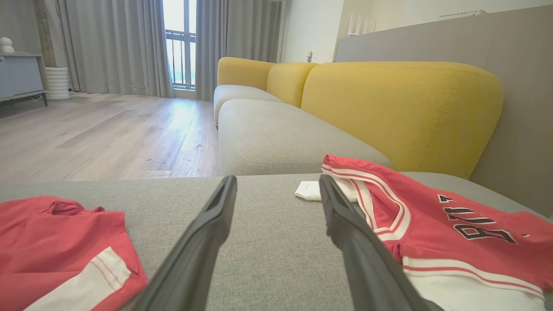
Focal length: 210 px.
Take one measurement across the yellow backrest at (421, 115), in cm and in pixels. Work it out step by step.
Actual size ≈ 108.8 cm
Edges: (302, 102), (495, 124)
Apparent size = √((495 − 302)² + (124 − 102)²) = 194 px
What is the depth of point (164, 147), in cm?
143.7
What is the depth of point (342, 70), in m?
1.150
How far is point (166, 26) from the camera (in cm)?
298.9
